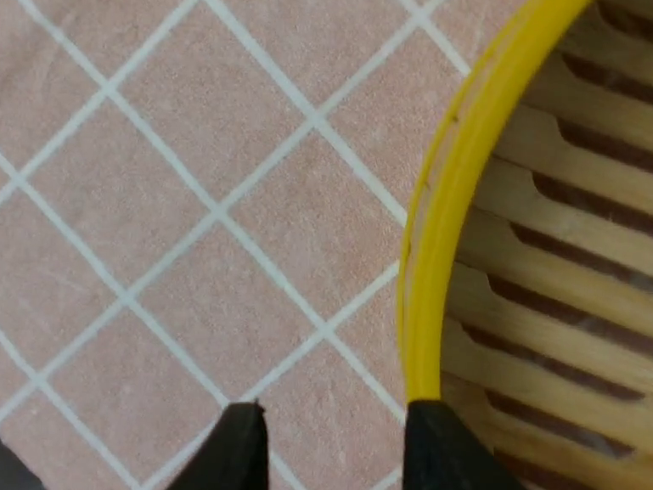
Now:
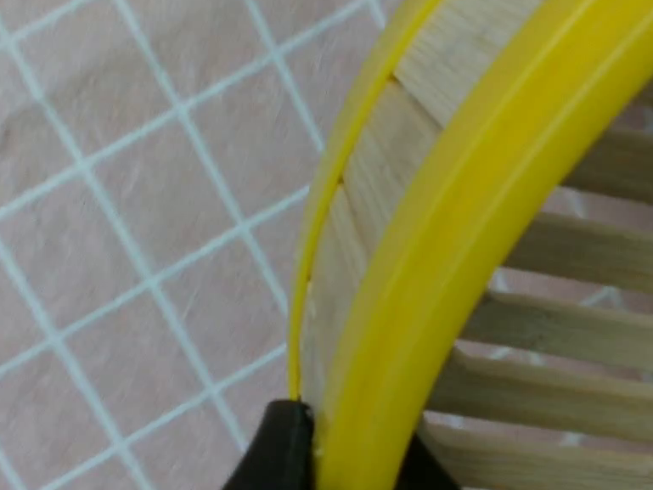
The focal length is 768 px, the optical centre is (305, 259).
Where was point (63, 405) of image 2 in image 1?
[337, 209]
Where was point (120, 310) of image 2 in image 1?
[387, 69]
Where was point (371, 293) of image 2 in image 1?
moved
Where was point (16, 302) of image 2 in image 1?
[258, 84]
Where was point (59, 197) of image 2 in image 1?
out of view
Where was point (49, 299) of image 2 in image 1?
[297, 72]
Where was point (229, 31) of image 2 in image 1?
out of view
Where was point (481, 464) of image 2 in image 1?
moved
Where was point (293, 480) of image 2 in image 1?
on the gripper
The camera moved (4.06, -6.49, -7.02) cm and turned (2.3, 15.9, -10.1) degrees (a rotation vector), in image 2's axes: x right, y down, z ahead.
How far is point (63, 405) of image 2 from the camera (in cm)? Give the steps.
Match in image 1: (337, 209)
Lens distortion: small
Without the rotation = (337, 209) rotated by (-2.3, -15.9, 10.1) degrees = (128, 226)
Disparity in y = 226 − 405 = -179 px
Pixels from centre = 226 − 259 = -33 px
Depth = (focal length × move down − pixels from centre × move ahead) ÷ disparity = (768 × (-6.49) − (-33) × (-7.02)) ÷ (-179) = (-4984.32 − 231.66) ÷ (-179) = -5215.98 ÷ (-179) = 29.1 cm
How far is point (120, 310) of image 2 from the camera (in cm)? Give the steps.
Match in image 1: (387, 69)
Lens distortion: small
Without the rotation = (387, 69) rotated by (-2.3, -15.9, 10.1) degrees = (203, 99)
Disparity in y = 99 − 310 = -211 px
Pixels from centre = 99 − 259 = -160 px
Depth = (focal length × move down − pixels from centre × move ahead) ÷ disparity = (768 × (-6.49) − (-160) × (-7.02)) ÷ (-211) = (-4984.32 − 1123.2) ÷ (-211) = -6107.52 ÷ (-211) = 28.9 cm
